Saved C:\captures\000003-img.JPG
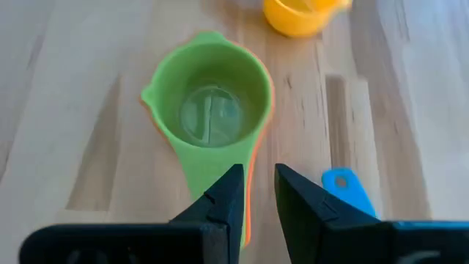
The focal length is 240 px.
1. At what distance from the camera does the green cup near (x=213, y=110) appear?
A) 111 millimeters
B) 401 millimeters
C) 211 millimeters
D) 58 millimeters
C
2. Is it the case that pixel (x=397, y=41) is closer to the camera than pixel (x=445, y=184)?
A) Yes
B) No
B
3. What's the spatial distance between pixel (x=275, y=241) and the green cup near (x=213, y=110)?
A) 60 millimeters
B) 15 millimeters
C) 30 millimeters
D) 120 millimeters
D
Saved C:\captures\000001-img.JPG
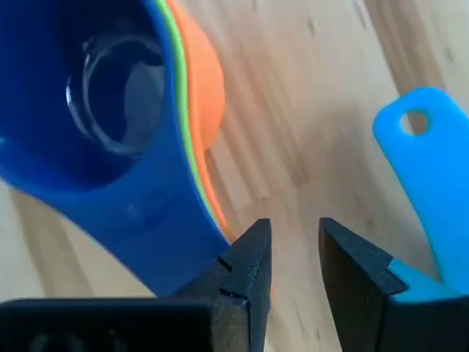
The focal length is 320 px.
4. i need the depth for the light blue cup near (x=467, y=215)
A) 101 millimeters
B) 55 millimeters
A
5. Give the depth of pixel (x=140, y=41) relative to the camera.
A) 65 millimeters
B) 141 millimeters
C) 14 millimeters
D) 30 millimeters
B
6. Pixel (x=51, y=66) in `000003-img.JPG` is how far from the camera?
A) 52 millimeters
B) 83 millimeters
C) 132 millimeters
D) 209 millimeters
D
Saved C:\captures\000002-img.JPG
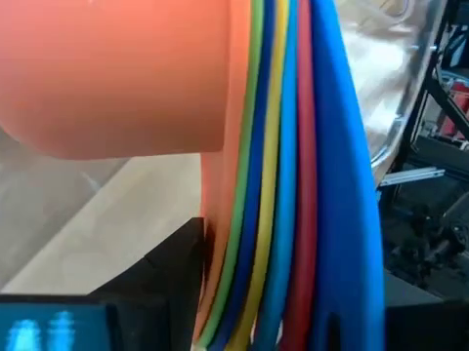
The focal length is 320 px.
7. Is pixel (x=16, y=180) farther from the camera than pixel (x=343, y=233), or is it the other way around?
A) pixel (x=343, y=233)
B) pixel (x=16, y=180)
B
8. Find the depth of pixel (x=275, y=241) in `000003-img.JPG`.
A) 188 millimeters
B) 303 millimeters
A
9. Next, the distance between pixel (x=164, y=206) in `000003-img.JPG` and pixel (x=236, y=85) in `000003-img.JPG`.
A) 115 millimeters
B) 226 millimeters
A
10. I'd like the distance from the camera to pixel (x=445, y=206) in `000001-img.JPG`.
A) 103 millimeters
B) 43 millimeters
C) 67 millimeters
A
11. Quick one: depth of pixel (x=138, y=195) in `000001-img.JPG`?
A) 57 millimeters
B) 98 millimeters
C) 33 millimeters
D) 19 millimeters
B
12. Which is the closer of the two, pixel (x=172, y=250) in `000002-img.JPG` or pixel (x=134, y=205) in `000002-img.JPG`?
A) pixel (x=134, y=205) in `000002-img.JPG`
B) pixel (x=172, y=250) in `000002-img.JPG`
B
